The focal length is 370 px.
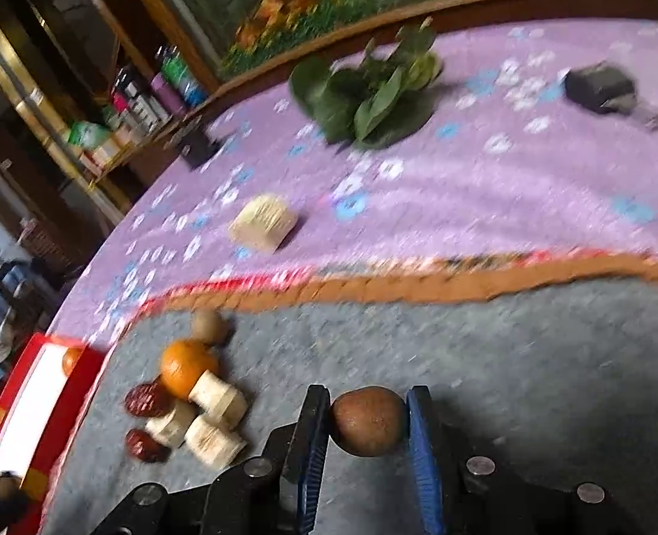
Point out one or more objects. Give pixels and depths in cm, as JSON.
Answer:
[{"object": "pale chunk", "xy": [264, 221], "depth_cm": 24.4}, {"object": "round brown fruit", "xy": [209, 325], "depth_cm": 19.8}, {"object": "black key fob", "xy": [600, 89], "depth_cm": 18.7}, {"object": "brown oval fruit", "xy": [369, 421], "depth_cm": 10.6}, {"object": "mat", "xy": [537, 357], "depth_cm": 11.6}, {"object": "green leafy plant", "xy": [374, 98], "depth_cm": 28.6}]

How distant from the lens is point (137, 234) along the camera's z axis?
47.9 cm

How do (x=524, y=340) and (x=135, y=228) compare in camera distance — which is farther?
(x=135, y=228)

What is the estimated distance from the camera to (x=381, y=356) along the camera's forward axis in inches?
5.99

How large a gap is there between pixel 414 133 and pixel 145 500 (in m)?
0.294

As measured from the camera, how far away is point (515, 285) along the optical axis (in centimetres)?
13.5

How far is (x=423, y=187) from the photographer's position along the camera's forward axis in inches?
8.85

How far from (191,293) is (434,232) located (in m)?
0.169

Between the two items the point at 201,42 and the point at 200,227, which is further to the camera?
the point at 201,42

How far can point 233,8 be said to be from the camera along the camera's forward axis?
1172mm

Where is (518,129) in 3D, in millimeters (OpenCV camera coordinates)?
(132, -102, 228)

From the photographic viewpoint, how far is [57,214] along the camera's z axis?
124.12 inches

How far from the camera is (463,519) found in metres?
0.060

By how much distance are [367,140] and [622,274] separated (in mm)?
229

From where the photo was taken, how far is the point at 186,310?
0.245 meters

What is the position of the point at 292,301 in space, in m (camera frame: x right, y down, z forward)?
(-0.020, 0.018, 0.199)

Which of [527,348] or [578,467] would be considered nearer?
[578,467]

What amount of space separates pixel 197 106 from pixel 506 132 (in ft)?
4.925
